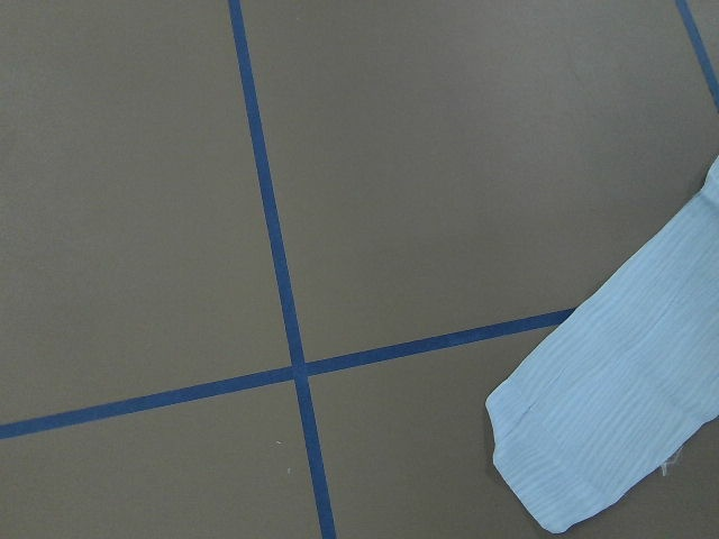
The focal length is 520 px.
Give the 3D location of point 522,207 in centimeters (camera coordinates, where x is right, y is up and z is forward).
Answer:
(13.2, 5.3, 42.3)

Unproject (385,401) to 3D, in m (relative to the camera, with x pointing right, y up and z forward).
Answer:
(0.019, -0.095, 0.386)

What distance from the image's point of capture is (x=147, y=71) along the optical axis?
0.432 metres

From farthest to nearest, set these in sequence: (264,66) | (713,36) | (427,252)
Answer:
(713,36) > (264,66) > (427,252)

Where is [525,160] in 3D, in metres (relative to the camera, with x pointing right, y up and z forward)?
(0.136, 0.093, 0.432)

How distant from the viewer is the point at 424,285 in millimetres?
405

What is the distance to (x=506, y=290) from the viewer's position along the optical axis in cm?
40.8

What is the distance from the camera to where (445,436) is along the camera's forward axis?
1.255 ft

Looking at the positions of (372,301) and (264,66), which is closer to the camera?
(372,301)

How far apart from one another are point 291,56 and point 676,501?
1.504 ft

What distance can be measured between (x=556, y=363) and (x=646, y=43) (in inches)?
11.81

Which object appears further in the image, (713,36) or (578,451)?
(713,36)

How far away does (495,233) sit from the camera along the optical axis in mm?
417

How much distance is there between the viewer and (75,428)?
37.0cm

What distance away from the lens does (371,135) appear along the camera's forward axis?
16.93 inches

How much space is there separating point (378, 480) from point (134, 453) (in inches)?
6.84

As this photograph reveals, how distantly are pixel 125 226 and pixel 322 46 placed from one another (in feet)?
0.724

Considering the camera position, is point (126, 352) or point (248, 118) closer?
point (126, 352)

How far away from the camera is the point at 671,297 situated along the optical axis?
41.2 centimetres

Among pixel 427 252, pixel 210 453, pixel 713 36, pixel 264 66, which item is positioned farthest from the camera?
pixel 713 36

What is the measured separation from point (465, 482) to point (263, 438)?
0.149 metres

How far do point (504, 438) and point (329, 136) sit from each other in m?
0.270

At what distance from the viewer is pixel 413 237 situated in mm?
413
